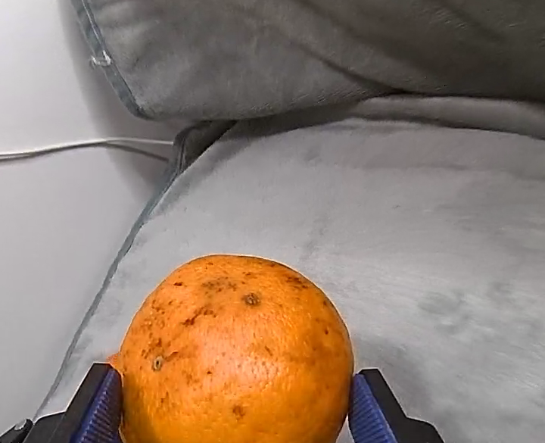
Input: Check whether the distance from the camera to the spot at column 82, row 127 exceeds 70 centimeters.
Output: no
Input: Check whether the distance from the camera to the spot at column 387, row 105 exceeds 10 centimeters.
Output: yes
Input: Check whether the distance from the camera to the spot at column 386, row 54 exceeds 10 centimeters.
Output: yes
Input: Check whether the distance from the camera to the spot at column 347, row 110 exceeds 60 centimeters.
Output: no
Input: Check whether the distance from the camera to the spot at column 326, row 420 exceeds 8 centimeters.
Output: yes
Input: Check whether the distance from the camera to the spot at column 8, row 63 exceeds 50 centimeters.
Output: no
